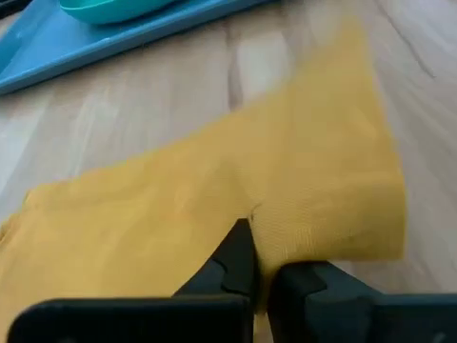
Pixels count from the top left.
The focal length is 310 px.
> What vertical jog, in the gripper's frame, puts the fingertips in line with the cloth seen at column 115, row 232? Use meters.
0.031 meters down.
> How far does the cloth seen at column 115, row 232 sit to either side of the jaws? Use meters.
0.069 meters left.
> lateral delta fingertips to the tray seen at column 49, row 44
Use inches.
9.7 inches left.
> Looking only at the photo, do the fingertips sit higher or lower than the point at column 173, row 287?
Higher.
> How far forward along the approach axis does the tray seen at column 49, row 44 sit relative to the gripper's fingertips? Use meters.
0.355 meters.
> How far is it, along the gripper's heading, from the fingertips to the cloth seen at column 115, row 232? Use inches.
2.0 inches.
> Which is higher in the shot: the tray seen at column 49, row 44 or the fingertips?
The tray seen at column 49, row 44.
